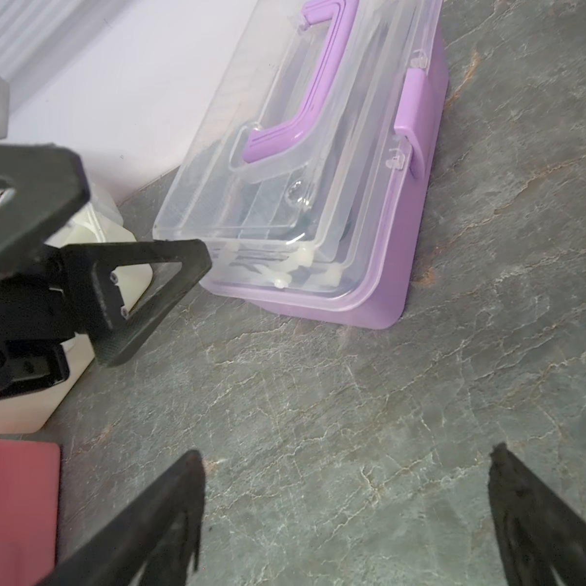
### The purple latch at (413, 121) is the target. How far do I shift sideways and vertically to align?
Go 45 millimeters right and 82 millimeters up.

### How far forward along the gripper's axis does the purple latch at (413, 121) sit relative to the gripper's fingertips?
Roughly 176 millimeters.

